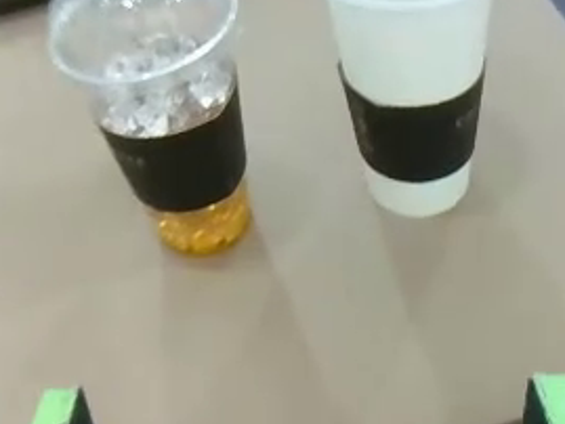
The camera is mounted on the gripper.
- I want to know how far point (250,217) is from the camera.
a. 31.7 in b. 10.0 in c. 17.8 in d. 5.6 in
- c
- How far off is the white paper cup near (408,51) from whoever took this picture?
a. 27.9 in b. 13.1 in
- b
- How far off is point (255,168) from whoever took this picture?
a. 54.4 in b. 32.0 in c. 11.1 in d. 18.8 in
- d
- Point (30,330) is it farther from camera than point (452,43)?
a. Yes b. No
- a
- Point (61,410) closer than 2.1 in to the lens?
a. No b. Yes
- a
